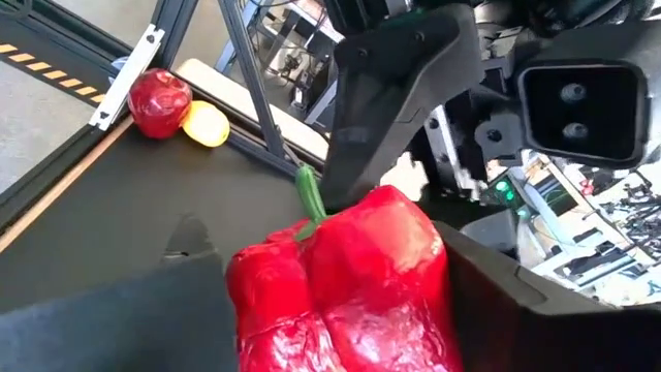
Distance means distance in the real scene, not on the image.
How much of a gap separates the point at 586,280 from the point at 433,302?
13.328 feet

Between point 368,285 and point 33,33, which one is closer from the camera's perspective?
point 368,285

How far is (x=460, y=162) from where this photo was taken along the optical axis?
0.177 meters

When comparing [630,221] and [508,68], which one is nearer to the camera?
[508,68]

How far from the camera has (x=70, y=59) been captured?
1.472 feet

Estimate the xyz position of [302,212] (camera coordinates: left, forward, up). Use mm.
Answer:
(48, 549, -42)

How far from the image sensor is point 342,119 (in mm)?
141

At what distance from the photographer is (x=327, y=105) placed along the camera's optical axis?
2075mm

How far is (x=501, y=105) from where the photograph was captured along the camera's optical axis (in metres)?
0.163

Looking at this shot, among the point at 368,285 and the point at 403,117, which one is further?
the point at 403,117

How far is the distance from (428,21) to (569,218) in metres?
3.886

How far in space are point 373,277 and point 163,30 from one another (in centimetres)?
47.7

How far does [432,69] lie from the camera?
0.399ft

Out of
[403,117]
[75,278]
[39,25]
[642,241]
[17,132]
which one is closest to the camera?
[403,117]

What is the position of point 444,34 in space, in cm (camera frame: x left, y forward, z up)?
(-4.1, 12.1, 5.5)

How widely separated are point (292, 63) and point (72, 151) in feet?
6.646

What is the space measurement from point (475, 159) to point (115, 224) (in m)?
0.350

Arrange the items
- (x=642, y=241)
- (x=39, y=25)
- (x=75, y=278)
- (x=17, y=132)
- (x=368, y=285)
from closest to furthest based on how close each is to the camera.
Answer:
(x=368, y=285) < (x=75, y=278) < (x=17, y=132) < (x=39, y=25) < (x=642, y=241)

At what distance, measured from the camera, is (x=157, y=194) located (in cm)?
40.3

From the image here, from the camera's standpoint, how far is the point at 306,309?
0.290 ft

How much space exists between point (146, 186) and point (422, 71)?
0.380 meters

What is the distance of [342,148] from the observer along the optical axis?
5.18 inches

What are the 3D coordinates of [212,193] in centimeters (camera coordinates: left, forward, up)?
(16.2, 45.7, -1.0)
